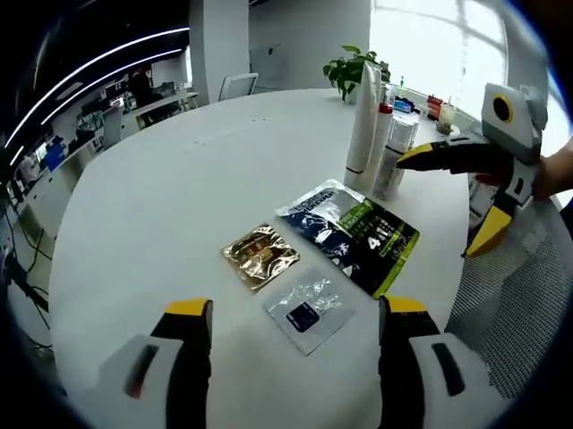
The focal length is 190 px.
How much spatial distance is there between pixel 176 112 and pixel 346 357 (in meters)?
3.211

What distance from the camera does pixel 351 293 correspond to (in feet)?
0.539

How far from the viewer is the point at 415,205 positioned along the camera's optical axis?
0.258 meters

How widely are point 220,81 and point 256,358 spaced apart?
9.857 ft

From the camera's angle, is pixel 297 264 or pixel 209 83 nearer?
pixel 297 264

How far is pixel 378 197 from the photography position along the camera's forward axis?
26.8cm

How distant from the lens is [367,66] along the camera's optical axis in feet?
0.491

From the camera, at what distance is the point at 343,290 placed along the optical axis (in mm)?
168

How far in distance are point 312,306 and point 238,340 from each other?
0.240 ft

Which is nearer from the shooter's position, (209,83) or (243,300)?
(243,300)

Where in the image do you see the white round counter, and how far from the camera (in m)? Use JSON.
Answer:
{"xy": [161, 206], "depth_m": 0.253}

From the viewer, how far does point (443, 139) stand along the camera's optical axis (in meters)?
0.590

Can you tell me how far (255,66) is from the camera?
106.12 inches

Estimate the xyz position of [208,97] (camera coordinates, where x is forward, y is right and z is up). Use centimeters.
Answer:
(213.9, -117.6, 165.6)

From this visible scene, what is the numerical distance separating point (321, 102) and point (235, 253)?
0.873 metres

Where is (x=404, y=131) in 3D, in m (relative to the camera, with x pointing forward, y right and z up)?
(0.189, 0.142, 0.103)

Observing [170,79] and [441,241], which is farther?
[170,79]

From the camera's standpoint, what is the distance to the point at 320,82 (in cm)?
225.7
